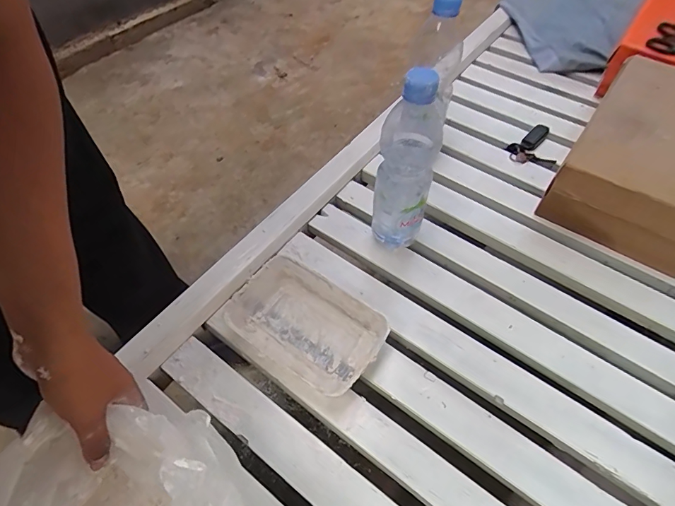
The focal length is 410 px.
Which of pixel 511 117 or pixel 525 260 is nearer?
pixel 525 260

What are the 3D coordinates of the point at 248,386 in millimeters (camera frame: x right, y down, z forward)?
(-100, 149, 464)

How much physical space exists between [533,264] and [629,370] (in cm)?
16.4

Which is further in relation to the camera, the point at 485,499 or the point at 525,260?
the point at 525,260

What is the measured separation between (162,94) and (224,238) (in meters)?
0.702

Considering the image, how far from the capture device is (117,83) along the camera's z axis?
152.5cm

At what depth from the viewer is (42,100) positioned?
11.55 inches

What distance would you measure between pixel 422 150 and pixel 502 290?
22.0 centimetres

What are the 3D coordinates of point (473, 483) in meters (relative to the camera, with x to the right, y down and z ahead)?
(0.134, 0.228, 0.409)

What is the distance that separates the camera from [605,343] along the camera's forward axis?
0.498 m

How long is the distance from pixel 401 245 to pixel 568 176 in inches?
9.04

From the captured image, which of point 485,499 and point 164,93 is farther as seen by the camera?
point 164,93

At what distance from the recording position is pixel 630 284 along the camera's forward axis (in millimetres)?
547

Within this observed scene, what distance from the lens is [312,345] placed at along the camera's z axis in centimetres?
48.9

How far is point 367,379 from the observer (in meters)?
0.470

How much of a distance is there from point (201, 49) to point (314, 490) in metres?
1.723

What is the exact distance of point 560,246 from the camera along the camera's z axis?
0.584m

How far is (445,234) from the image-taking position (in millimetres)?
590

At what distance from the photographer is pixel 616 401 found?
457mm

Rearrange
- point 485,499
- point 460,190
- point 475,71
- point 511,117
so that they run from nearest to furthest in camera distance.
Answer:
point 485,499 → point 460,190 → point 511,117 → point 475,71

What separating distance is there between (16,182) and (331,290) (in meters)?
0.318

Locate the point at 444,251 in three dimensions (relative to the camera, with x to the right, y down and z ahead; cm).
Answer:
(14.9, -0.2, 57.5)

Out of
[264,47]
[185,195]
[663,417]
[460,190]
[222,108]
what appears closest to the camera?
[663,417]
